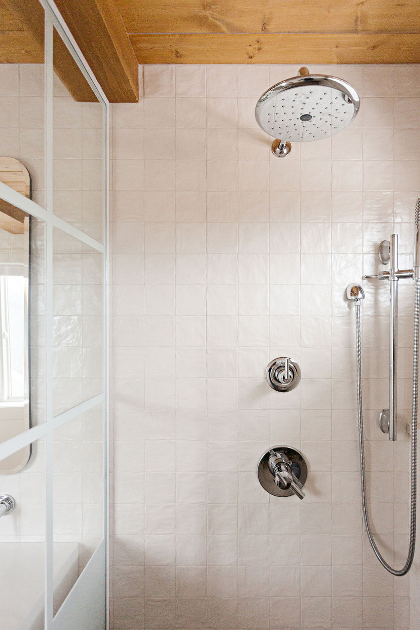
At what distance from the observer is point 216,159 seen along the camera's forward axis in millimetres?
1469

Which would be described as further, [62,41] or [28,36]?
[62,41]

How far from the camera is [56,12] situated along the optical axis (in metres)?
1.06

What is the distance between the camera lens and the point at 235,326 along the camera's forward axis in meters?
1.45

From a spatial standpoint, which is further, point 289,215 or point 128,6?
point 289,215

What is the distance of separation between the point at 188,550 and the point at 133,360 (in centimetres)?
65

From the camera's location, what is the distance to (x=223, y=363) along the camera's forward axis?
1449 mm

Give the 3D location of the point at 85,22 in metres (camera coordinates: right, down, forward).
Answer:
(-0.30, -0.70, 1.11)

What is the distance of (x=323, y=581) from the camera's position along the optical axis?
1.41 m

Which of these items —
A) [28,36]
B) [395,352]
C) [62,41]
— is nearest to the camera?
[28,36]

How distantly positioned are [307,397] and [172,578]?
29.5 inches

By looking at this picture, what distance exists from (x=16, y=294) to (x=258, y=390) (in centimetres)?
85

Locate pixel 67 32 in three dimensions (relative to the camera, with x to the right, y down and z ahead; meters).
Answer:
(-0.35, -0.70, 1.14)

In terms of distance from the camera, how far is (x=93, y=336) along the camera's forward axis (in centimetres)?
132

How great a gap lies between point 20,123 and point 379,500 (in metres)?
1.45

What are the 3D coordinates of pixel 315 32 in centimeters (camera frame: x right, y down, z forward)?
(31, -82, 132)

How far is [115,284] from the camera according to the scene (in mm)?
1471

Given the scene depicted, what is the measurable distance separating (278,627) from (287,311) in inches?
41.3

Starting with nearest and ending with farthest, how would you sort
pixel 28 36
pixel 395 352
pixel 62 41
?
1. pixel 28 36
2. pixel 62 41
3. pixel 395 352

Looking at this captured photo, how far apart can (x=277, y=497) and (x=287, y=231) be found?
0.88m

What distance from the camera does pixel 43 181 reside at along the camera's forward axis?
3.15 feet

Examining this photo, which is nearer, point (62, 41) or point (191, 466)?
point (62, 41)

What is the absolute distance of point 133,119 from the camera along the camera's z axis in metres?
1.49
